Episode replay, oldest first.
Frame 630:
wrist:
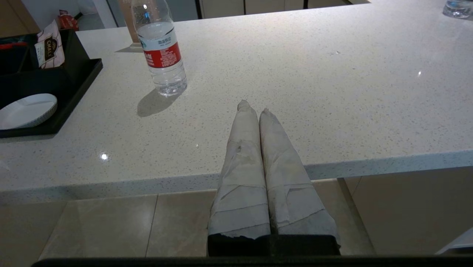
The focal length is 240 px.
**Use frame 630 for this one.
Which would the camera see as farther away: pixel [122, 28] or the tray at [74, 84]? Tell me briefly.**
Pixel [122, 28], by depth.

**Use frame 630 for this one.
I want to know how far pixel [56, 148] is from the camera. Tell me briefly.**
Around 38.4 cm.

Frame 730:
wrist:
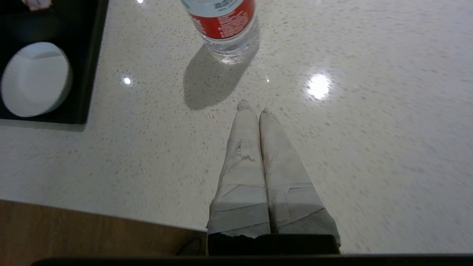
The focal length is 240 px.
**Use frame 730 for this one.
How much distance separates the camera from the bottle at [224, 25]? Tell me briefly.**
Close to 20.7 cm.

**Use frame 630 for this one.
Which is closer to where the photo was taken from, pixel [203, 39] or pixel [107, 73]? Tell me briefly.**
Pixel [107, 73], it seems.

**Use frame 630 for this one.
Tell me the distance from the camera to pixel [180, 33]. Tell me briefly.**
67.7 cm from the camera.

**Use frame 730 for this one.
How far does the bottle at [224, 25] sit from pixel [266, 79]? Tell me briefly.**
~8.6 cm

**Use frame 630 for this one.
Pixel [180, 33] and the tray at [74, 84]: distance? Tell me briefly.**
Around 32.2 cm, point to point.

